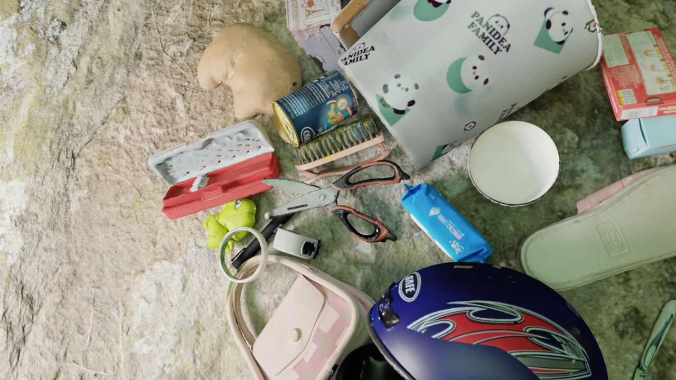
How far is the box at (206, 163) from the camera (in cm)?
76.6
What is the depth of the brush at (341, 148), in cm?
74.0
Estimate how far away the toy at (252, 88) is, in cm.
78.1
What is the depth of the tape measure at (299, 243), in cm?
73.4
